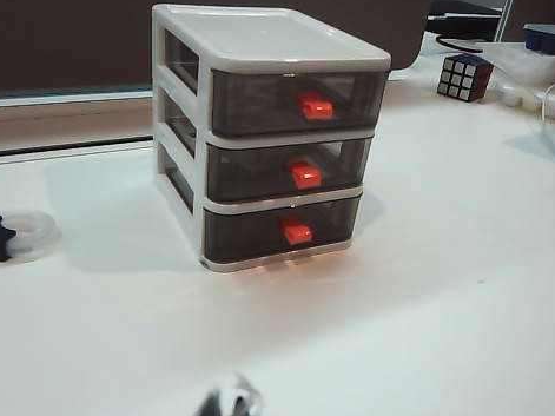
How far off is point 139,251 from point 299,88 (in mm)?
172

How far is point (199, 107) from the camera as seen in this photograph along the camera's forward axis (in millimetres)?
358

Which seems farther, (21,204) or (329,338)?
(21,204)

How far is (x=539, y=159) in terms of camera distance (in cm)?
66.4

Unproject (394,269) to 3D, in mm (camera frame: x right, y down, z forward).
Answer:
(92, 48, 421)

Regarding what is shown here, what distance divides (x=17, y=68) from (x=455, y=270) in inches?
20.82

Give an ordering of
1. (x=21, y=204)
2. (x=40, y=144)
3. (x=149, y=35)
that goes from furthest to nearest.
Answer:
(x=149, y=35)
(x=40, y=144)
(x=21, y=204)

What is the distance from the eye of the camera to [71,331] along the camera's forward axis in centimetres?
32.6

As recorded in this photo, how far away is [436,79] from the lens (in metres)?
0.954

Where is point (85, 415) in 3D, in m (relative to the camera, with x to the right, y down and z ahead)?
(-0.098, 0.106, 0.277)

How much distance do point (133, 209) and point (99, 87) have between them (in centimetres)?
28.7

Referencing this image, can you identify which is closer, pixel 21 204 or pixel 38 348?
pixel 38 348

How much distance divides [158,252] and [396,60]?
61.8 cm

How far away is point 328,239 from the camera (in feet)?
1.421

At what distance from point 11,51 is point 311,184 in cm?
43.0

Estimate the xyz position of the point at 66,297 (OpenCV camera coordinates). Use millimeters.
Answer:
(-138, 59, 352)

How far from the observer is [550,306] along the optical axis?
0.400 m

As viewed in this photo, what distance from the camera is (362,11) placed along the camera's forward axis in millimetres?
799

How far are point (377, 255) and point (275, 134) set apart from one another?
0.144 m

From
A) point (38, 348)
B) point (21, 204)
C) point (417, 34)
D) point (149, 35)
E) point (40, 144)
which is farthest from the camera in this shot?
point (417, 34)

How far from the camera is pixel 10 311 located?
0.336m

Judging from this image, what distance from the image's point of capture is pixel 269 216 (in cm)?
39.5

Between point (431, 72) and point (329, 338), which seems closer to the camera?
point (329, 338)
